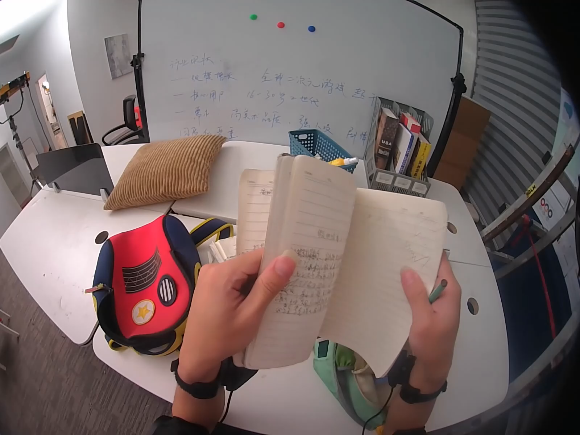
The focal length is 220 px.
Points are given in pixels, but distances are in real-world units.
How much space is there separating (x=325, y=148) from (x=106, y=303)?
840 mm

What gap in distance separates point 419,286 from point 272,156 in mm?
911

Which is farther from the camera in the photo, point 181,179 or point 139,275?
point 181,179

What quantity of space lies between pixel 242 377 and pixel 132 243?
422 millimetres

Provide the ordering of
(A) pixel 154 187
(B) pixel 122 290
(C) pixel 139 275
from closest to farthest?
(B) pixel 122 290 < (C) pixel 139 275 < (A) pixel 154 187

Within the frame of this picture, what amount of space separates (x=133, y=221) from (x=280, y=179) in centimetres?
64.6

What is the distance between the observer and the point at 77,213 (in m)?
0.569

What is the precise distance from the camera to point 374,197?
0.241 meters

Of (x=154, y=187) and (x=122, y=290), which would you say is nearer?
(x=122, y=290)

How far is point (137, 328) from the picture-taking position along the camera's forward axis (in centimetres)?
32.4

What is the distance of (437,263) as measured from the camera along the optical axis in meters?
0.178

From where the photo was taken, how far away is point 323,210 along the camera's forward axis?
0.620 feet

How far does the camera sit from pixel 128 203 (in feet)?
1.952

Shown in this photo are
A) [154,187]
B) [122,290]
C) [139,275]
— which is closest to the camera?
[122,290]

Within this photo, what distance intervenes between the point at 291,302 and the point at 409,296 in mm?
121

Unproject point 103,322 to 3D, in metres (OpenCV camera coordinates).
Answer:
(-0.351, 0.205, 0.280)

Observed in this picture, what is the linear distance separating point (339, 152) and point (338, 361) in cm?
66.1

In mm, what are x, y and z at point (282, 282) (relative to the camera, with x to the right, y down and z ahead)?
(-5, 51, 169)

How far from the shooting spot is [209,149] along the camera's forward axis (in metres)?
0.725

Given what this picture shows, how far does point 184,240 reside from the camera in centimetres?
46.4

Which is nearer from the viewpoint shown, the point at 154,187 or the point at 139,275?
the point at 139,275

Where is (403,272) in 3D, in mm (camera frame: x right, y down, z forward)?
(121, 56, 207)

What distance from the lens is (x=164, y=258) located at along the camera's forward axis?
39.2cm
